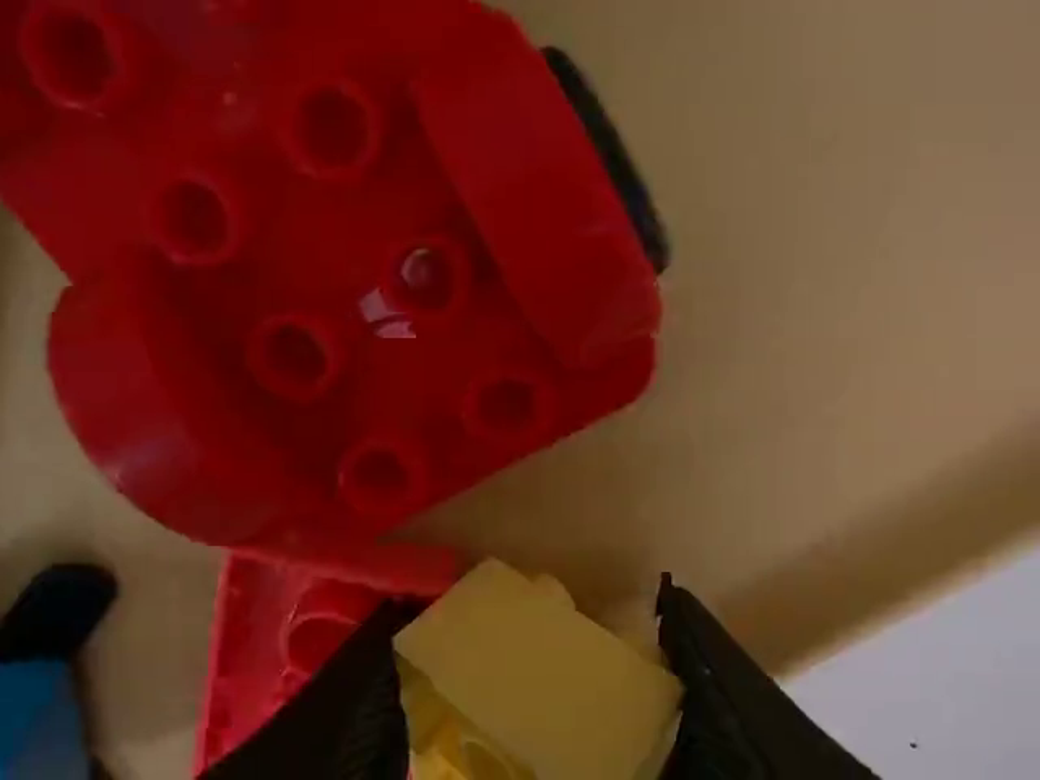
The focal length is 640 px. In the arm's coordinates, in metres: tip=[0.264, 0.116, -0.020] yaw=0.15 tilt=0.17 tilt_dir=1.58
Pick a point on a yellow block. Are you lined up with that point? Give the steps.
Yellow block: at (545, 673)
Spot straight below the gripper: (537, 626)
Error right in the image ≈ 0.001 m
Error up in the image ≈ 0.008 m, ignoring height (the point only appears below the landing spot because of the viewpoint)
Image right, in the arm's axes = (cos(yaw), sin(yaw)) = (cos(0.15), sin(0.15)) = (0.989, 0.149)
Image up, in the arm's axes = (-sin(yaw), cos(yaw)) = (-0.149, 0.989)
Move = error right * image right + error up * image up = 0.001 * (0.989, 0.149) + 0.008 * (-0.149, 0.989) = (0.000, 0.008) m
New position = tip + move = (0.264, 0.116) + (0.000, 0.008) = (0.264, 0.124) m
Distance to move = sqrt(0.000^2 + 0.008^2) = 0.008 m
Lined up (within 0.02 m)? 0.008 < 0.02, so yes
